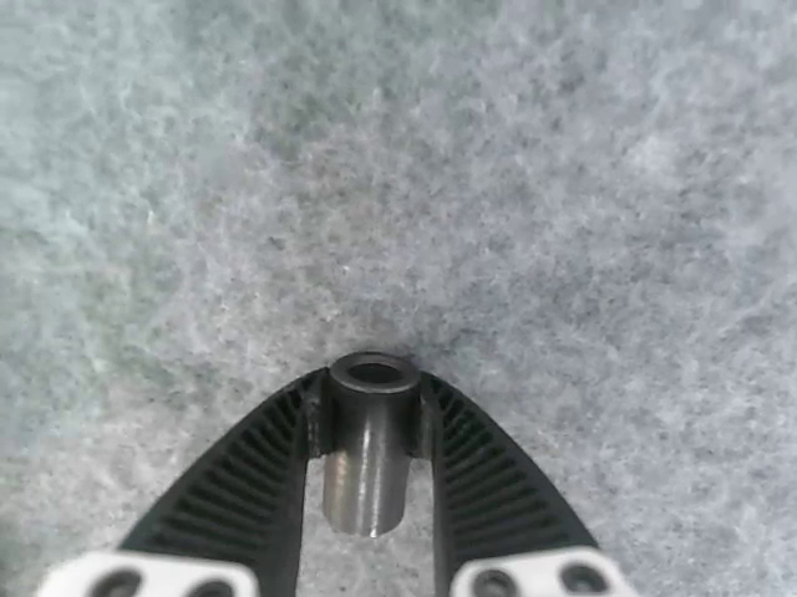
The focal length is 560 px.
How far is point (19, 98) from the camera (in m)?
0.113
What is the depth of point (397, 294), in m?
0.119
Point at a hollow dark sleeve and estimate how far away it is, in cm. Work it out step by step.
Position in the image: (367, 462)
Opposite edges: (368, 353), (381, 534)
Span in pixels = sqrt((381 - 368)^2 + (534 - 353)^2) = 181 px
Real span: about 3.8 cm
Distance = focal length * real span / span in pixels = 560 * 3.8 / 181 = 11.8 cm
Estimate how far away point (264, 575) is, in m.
0.079
